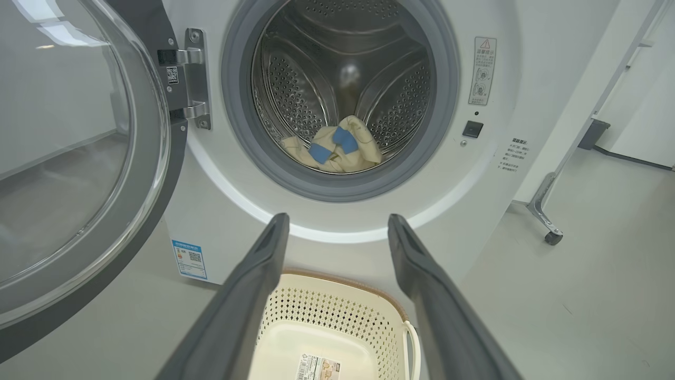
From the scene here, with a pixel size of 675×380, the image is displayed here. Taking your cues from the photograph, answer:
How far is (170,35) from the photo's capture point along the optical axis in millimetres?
287

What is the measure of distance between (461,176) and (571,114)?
0.88 m

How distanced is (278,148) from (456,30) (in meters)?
0.31

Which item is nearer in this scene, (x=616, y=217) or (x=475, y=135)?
(x=475, y=135)

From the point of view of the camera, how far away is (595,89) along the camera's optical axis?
0.85 metres

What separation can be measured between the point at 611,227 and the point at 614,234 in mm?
75

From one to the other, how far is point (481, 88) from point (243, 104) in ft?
1.06

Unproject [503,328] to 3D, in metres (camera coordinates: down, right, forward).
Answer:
(0.353, 0.407, 0.613)

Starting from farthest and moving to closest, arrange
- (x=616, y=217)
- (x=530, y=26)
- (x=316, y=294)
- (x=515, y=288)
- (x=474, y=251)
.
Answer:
(x=616, y=217)
(x=515, y=288)
(x=316, y=294)
(x=474, y=251)
(x=530, y=26)

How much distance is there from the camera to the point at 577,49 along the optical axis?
0.27 metres

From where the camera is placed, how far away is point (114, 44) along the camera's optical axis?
213 millimetres

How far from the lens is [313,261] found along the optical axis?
0.48m

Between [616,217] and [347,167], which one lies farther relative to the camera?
[616,217]

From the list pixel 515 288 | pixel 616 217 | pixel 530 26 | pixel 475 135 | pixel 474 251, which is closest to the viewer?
pixel 530 26

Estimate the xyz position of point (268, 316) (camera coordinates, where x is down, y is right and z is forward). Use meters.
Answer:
(0.262, -0.137, 0.505)

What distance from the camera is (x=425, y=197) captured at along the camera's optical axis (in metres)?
0.40

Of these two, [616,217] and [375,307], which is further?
[616,217]

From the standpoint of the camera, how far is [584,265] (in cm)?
88.4

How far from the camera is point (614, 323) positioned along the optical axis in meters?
0.68

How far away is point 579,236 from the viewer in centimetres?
105.2

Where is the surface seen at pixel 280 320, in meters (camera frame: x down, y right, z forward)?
(0.282, -0.117, 0.526)

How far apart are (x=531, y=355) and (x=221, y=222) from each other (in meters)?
0.74

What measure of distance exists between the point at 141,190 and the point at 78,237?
0.261 feet
